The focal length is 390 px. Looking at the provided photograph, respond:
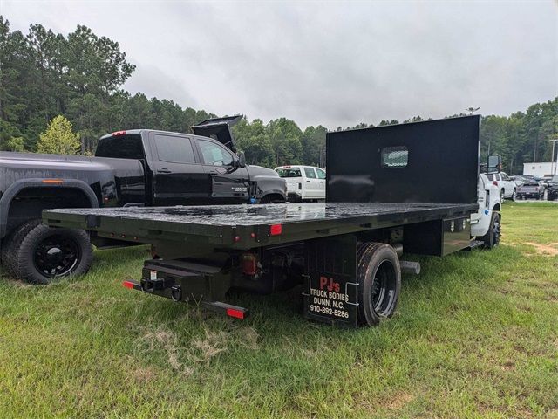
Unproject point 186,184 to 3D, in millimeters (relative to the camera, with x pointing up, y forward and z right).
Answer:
(395, 6230, -1478)

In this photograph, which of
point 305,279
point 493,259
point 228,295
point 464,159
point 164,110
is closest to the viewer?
point 305,279

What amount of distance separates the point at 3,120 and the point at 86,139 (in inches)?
382

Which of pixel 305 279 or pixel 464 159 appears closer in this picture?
pixel 305 279

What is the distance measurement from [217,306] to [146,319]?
1.16 metres

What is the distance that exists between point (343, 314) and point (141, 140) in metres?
4.19

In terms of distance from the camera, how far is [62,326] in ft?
11.7

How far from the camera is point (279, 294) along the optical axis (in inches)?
177

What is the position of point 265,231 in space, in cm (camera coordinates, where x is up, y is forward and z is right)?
(-13, 222, -8)

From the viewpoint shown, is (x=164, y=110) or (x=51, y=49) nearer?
(x=51, y=49)

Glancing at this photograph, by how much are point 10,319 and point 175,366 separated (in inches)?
78.1

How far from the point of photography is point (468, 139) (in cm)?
550

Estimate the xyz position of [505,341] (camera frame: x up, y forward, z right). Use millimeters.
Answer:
(-1128, 3344, 1932)

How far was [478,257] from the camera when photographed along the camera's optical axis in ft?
21.8

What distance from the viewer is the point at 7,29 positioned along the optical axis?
5219 centimetres

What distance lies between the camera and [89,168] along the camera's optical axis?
5047 mm

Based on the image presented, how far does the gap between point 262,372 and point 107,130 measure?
61269 mm

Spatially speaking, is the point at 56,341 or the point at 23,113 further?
the point at 23,113

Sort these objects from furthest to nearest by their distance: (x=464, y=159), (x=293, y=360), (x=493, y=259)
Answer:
(x=493, y=259)
(x=464, y=159)
(x=293, y=360)

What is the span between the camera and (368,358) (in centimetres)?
299

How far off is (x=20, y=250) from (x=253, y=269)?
315cm

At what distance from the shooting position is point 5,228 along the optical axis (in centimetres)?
438

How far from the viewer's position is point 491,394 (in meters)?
2.53
